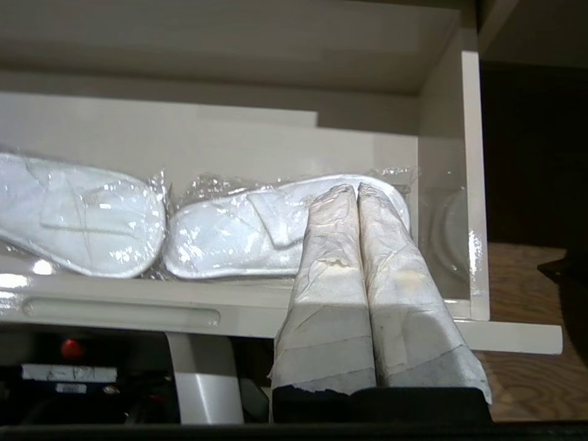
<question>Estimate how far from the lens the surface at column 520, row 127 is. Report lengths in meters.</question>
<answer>~0.916 m</answer>
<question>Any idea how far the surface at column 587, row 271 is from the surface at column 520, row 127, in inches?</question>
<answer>~14.5 in</answer>
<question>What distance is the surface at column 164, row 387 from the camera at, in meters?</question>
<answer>~0.577 m</answer>
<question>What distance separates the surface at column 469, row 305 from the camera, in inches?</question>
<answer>~11.7 in</answer>
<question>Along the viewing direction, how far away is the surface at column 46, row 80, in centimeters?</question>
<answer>~52.3 cm</answer>
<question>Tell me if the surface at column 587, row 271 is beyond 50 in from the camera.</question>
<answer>nope</answer>
